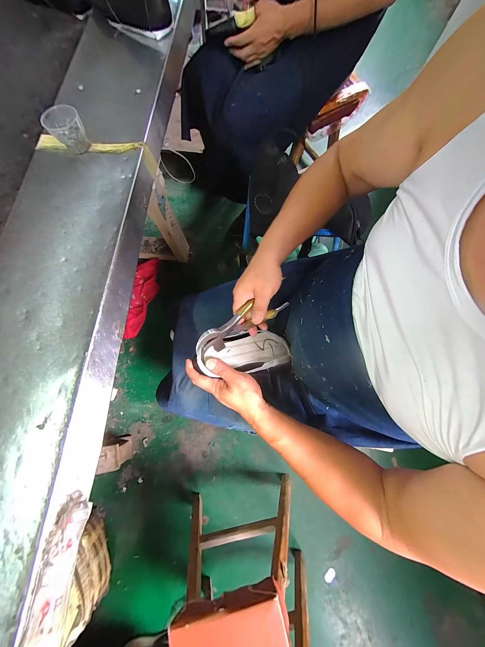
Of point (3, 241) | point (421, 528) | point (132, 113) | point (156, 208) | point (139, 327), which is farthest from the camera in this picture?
point (139, 327)

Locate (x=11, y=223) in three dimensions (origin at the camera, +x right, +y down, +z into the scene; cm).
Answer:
(-43.3, -18.8, 38.8)

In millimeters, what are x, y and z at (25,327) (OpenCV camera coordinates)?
(-361, 6, 345)

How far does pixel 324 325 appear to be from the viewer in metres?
0.322

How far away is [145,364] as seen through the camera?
40.65 inches

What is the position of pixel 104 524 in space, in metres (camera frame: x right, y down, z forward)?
(-0.587, 0.858, 0.883)

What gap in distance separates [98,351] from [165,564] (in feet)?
3.576

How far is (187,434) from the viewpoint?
37.55 inches

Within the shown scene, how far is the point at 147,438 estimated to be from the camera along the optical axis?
37.51 inches

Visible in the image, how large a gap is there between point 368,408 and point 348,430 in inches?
4.31

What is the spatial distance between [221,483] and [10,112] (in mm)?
1352

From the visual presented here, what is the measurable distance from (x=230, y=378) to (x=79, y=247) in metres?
0.363

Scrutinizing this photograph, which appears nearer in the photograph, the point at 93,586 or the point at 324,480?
the point at 324,480

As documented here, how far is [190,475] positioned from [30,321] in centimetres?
88.2

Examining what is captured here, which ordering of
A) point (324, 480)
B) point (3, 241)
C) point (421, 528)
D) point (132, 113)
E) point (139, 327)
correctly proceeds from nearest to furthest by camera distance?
point (421, 528) → point (324, 480) → point (3, 241) → point (132, 113) → point (139, 327)

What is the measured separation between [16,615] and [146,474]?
0.727 meters

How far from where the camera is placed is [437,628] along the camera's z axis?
0.812 meters

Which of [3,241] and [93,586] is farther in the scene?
[93,586]

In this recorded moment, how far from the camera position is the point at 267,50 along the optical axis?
62.6cm

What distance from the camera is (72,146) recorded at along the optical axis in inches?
15.93

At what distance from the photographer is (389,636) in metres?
0.800

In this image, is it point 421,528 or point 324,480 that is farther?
point 324,480

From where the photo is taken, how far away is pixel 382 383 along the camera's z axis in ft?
0.782
